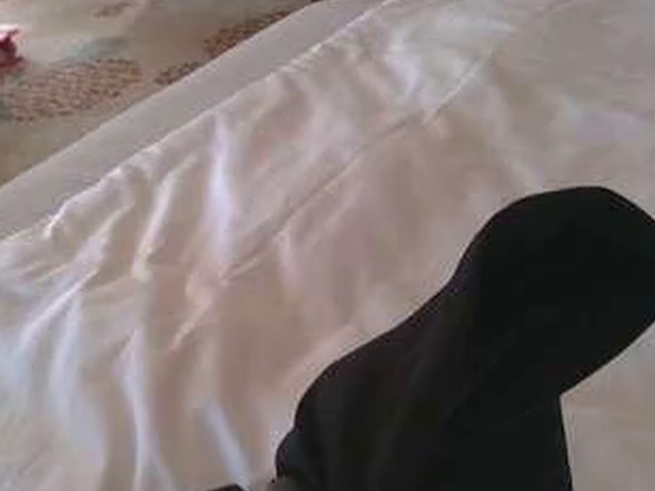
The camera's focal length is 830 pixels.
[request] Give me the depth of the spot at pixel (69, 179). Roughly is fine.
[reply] around 127 cm
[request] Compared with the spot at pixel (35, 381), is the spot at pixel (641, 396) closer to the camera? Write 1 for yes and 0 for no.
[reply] 1
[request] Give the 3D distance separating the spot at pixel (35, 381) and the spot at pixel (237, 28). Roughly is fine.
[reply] around 293 cm
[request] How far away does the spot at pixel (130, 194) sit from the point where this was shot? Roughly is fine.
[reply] around 80 cm
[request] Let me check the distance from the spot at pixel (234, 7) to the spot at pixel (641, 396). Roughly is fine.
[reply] around 332 cm
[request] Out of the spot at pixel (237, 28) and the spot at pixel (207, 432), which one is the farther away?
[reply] the spot at pixel (237, 28)
